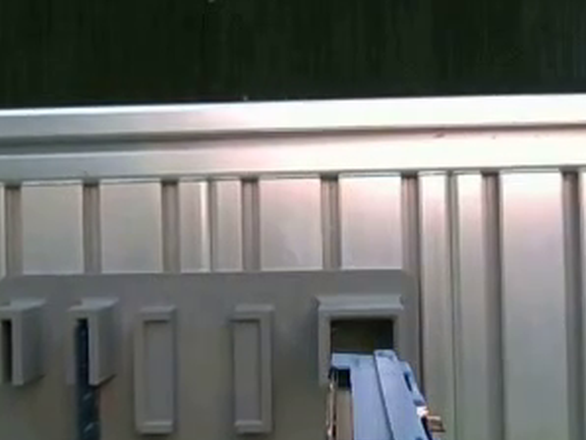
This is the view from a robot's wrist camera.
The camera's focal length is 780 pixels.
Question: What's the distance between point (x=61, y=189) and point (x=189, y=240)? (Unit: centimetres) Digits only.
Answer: 6.9

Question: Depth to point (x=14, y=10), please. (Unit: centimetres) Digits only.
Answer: 123.8

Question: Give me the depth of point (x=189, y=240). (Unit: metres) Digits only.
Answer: 0.388

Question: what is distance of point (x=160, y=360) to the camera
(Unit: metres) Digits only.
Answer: 0.375

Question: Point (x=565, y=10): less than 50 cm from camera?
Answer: No.

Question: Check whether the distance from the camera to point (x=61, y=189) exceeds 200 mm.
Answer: Yes.

